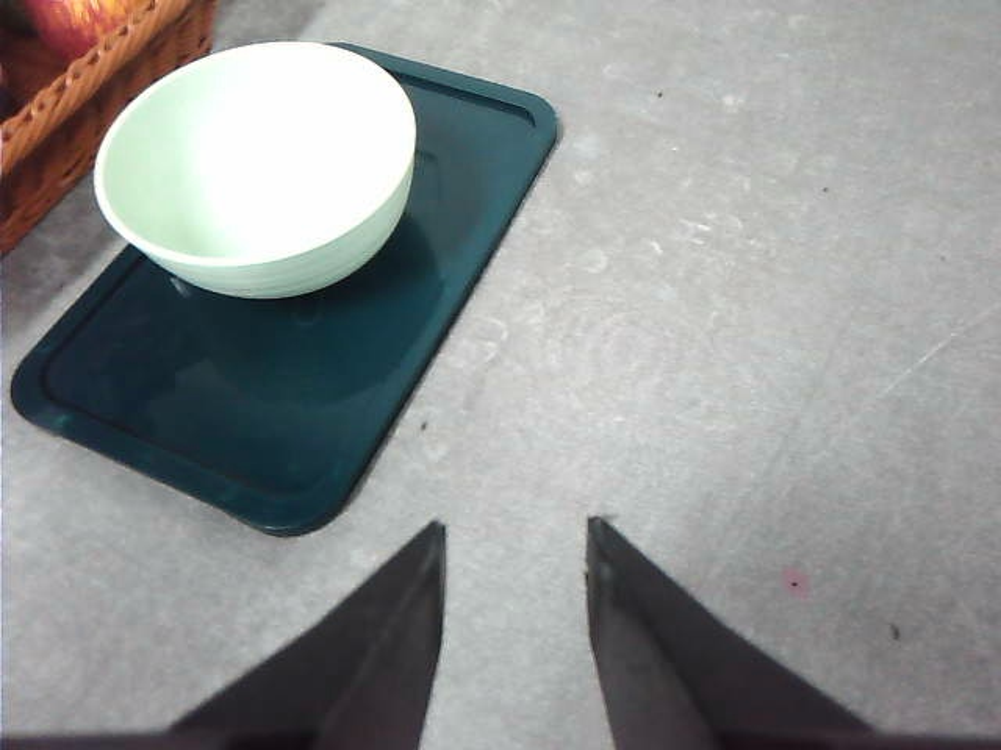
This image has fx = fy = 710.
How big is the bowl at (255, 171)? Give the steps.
Real size: about 13.1 cm
Edge pixels: (96, 170), (412, 170)
Size in the image = 412 - 96 = 316 px
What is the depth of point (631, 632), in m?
0.091
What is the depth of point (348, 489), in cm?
28.0
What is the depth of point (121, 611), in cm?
26.3
